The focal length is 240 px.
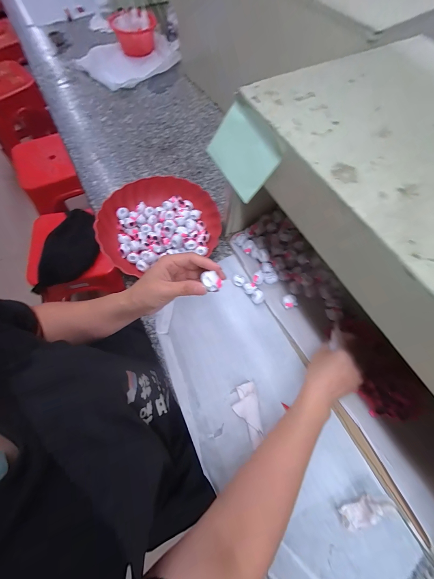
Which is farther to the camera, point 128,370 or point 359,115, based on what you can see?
point 128,370

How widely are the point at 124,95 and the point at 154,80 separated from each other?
13.1 centimetres

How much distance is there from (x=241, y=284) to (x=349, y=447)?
30.8cm

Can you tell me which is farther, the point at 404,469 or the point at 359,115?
the point at 404,469

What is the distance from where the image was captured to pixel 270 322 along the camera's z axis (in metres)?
0.448

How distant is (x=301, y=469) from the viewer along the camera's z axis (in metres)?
0.301

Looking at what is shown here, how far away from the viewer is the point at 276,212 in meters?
0.485

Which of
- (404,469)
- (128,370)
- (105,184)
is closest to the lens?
(128,370)

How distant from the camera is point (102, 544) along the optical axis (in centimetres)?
19.1

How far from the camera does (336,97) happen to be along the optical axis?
0.263m

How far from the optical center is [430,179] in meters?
0.217

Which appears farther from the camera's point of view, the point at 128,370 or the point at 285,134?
the point at 128,370

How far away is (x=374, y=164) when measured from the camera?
223 mm

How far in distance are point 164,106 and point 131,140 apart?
193 mm

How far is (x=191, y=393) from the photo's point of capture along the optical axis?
0.400 metres

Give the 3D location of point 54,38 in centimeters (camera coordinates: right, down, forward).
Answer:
(-62.9, -97.0, 86.8)

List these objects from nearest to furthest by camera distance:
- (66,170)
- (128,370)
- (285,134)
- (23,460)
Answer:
(23,460) → (285,134) → (128,370) → (66,170)

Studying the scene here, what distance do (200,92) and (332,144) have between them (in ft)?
2.398

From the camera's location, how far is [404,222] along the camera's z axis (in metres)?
0.198

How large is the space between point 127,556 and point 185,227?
17.49 inches

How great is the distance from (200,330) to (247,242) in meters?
0.194

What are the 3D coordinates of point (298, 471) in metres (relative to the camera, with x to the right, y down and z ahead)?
(0.098, 0.219, 0.300)

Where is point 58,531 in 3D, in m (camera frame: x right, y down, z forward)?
(-0.114, 0.173, 0.175)
